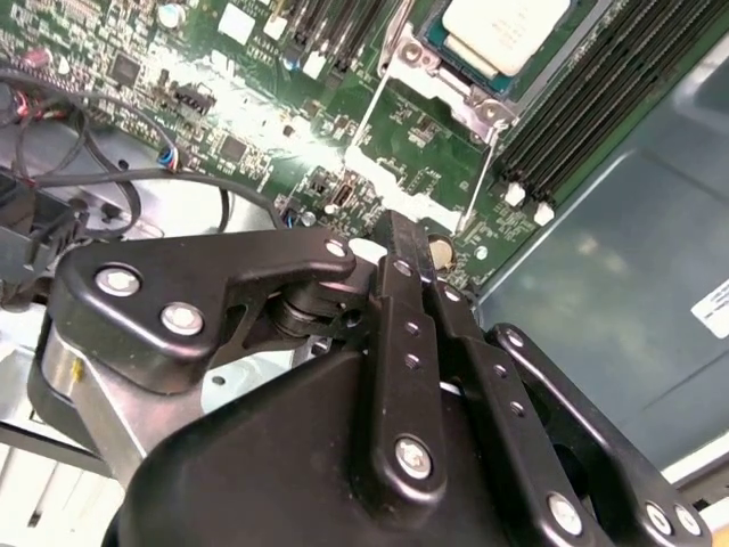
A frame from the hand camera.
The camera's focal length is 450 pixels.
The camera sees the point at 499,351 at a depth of 104 millimeters.
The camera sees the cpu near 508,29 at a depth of 192 millimeters.
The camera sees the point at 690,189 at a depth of 182 millimeters.
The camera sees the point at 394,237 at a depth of 148 millimeters.
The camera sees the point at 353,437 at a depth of 69 millimeters.
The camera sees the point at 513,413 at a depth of 83 millimeters.
